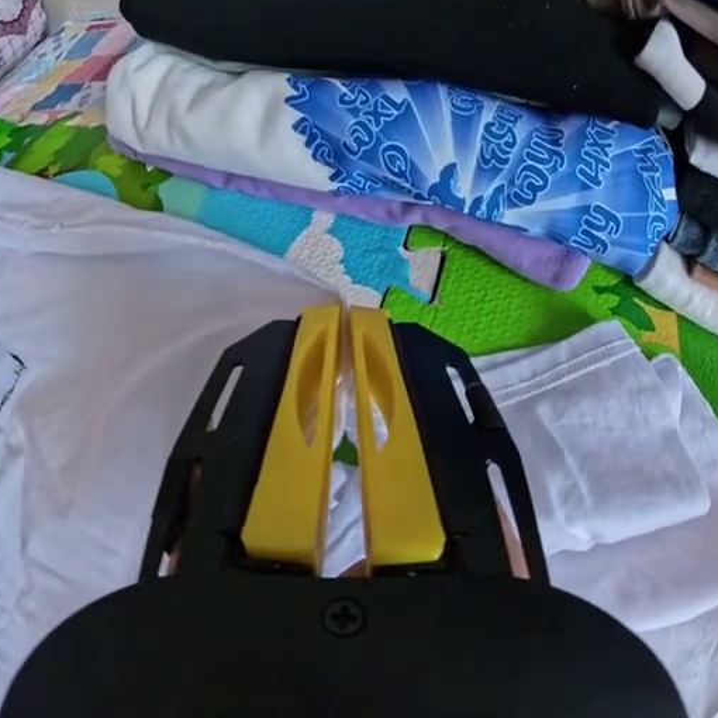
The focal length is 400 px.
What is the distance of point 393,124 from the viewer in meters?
0.243

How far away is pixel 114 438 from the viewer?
27.8 centimetres

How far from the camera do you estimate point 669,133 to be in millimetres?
220

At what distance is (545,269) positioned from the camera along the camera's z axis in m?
0.318

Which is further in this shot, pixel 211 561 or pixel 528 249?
pixel 528 249

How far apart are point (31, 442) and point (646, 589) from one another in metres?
0.518

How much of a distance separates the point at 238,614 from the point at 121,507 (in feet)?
0.926

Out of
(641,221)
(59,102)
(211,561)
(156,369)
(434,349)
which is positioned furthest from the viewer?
(59,102)

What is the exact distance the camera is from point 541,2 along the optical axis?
0.614 feet

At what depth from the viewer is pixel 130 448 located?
0.276 metres

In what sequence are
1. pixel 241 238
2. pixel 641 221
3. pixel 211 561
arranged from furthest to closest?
pixel 241 238 → pixel 641 221 → pixel 211 561

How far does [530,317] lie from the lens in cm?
34.1

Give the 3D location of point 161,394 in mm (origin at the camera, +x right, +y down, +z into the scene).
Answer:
(-156, 31, 289)

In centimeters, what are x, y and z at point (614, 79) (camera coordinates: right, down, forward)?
(17.6, -18.2, 19.1)

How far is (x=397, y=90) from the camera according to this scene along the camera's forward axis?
24.1cm

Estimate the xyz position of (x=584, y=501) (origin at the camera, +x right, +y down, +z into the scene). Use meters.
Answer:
(0.167, 0.109, 0.259)

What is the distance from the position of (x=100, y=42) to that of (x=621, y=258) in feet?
3.363

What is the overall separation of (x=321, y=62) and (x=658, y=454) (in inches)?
16.26

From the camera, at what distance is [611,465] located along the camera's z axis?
0.879 feet

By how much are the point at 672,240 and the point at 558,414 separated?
0.698ft

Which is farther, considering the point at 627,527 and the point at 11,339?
the point at 11,339

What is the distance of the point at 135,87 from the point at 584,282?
19.23 inches
